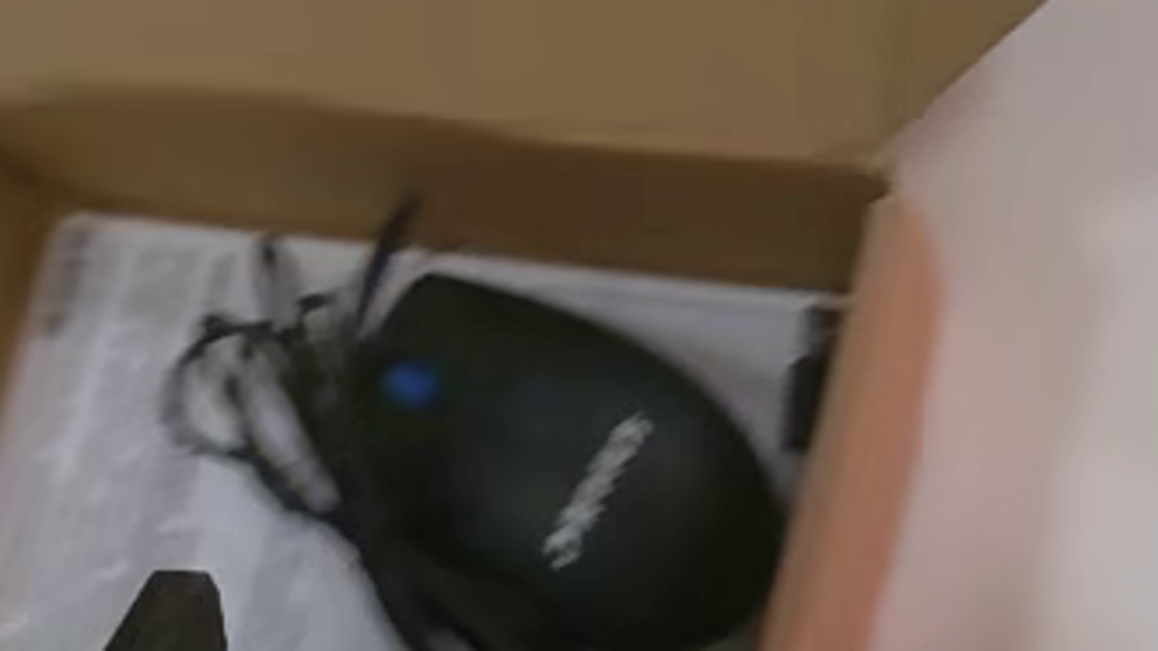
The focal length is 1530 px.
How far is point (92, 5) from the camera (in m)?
0.318
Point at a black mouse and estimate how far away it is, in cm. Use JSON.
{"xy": [568, 474], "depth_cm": 29.0}
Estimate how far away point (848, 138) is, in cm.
26.1
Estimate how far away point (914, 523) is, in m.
0.296
